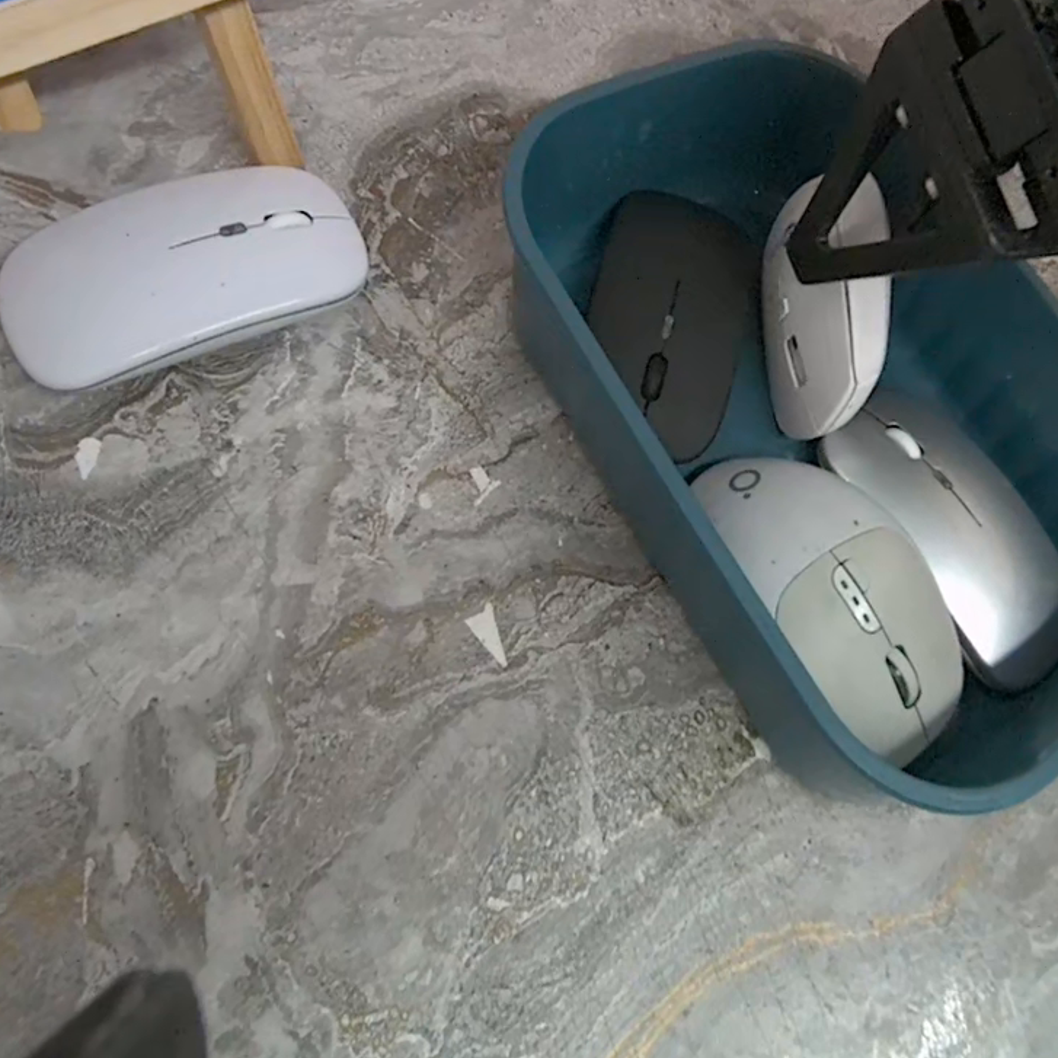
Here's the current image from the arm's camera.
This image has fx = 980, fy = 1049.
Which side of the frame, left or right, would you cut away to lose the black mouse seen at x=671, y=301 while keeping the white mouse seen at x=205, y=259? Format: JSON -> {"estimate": "right"}
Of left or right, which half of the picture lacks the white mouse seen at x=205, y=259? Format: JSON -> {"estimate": "right"}
